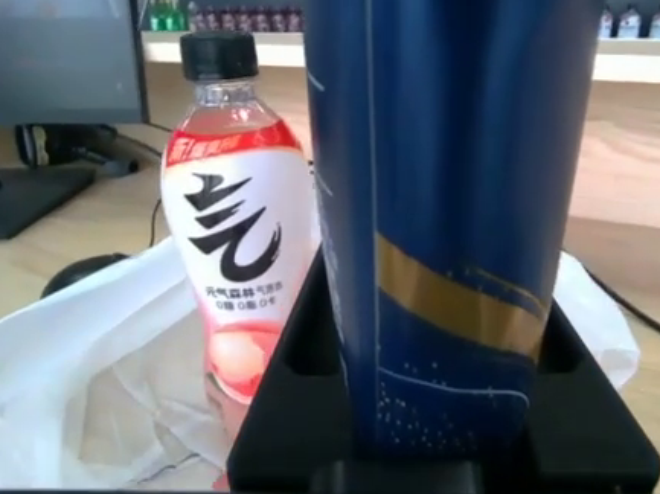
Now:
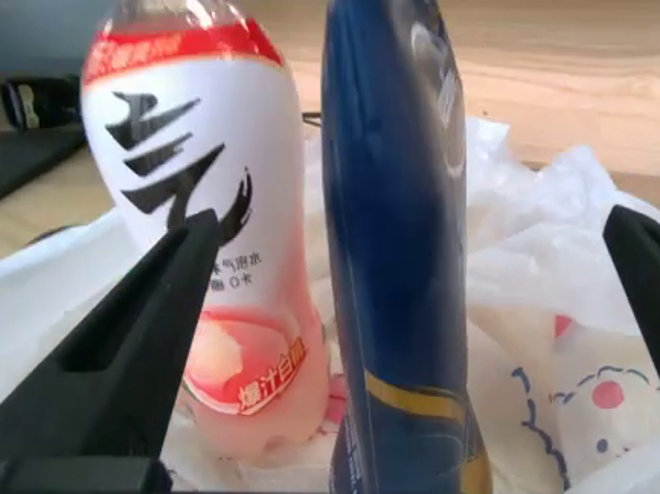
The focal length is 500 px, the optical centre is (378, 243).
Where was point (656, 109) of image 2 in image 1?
[595, 164]
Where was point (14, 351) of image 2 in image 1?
[74, 355]
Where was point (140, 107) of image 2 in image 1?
[211, 183]
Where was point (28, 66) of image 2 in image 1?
[48, 115]
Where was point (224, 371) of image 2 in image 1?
[250, 371]
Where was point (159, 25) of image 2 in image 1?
[225, 128]
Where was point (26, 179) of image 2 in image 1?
[43, 213]
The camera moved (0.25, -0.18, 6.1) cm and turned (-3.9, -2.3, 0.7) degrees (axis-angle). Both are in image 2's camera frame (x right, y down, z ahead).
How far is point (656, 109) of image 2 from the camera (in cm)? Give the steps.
Same point in image 1: (595, 164)
Lens distortion: small
Without the rotation = (595, 164) rotated by (3.9, 2.3, -0.7) degrees = (621, 124)
Parallax in x = 621 − 656 = -35 px
Pixels from centre = 621 − 378 = 243 px
Depth = (focal length × move right − pixels from centre × move ahead) ÷ parallax = (500 × 0.25 − 243 × 6.1) ÷ (-35) = (125 − 1482.3) ÷ (-35) = -1357.3 ÷ (-35) = 38.8 cm
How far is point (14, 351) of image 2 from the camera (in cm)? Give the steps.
Same point in image 1: (74, 355)
Lens distortion: small
Without the rotation = (74, 355) rotated by (3.9, 2.3, -0.7) degrees = (106, 321)
Parallax in x = 106 − 14 = 92 px
Pixels from centre = 106 − 378 = -272 px
Depth = (focal length × move right − pixels from centre × move ahead) ÷ parallax = (500 × 0.25 − (-272) × 6.1) ÷ 92 = (125 − (-1659.2)) ÷ 92 = 1784.2 ÷ 92 = 19.4 cm
